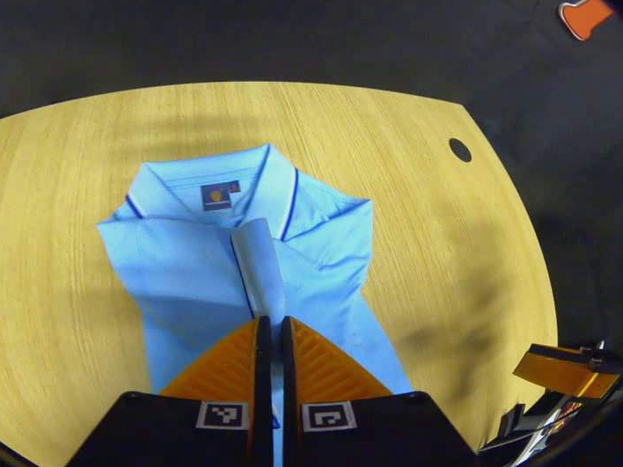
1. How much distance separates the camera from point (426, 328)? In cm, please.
About 30 cm.
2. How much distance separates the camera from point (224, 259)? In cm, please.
About 24 cm.
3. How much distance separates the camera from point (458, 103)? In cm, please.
About 53 cm.
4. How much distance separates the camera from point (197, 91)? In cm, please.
About 32 cm.
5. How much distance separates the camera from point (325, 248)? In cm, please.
About 29 cm.
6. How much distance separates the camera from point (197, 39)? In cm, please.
About 24 cm.
